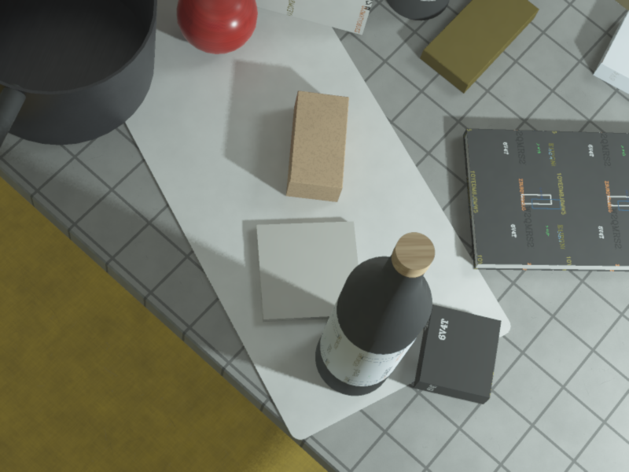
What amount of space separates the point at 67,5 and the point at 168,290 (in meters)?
0.333

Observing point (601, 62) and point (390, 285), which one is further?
point (601, 62)

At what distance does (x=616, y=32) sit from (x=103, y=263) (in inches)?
24.37

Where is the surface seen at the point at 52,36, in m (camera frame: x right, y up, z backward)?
(-0.274, 0.209, -1.242)

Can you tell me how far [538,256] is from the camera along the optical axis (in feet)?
3.954

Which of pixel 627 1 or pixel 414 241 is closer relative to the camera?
pixel 414 241

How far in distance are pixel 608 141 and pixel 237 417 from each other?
34.83 inches

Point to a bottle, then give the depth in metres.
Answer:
(377, 318), 0.956 metres

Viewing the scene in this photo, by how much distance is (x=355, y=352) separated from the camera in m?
1.020

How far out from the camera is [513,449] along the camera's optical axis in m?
1.149

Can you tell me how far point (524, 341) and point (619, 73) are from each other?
32.2cm

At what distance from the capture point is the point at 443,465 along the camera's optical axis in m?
1.135

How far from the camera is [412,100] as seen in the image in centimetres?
127.4

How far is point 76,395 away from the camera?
190.5 centimetres

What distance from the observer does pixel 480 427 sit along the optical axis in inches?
45.38

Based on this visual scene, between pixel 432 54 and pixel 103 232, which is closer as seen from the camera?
pixel 103 232

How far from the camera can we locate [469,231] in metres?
1.227

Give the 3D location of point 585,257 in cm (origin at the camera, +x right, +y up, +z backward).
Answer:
(27.6, -2.2, -121.1)
